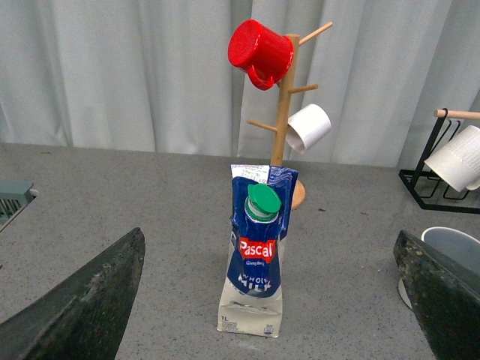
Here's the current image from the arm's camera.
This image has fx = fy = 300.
(1) To get the cup at column 260, row 52 straight ahead of the gripper, up or down in its camera view?
Solution: up
(2) What forward advance puts the fingertips level with the cup at column 260, row 52 in m?
Solution: around 0.359 m
